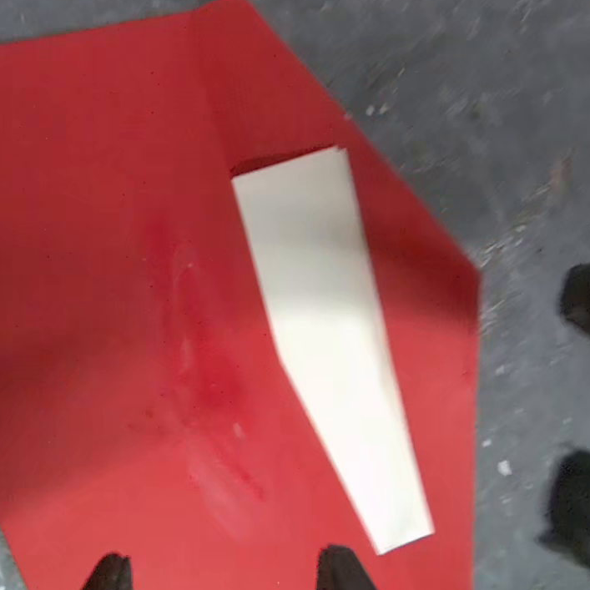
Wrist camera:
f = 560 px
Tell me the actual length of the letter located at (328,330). Roughly 13.2 centimeters.
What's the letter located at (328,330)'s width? Roughly 3.8 centimeters.
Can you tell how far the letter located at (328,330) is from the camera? Roughly 19.0 centimeters.
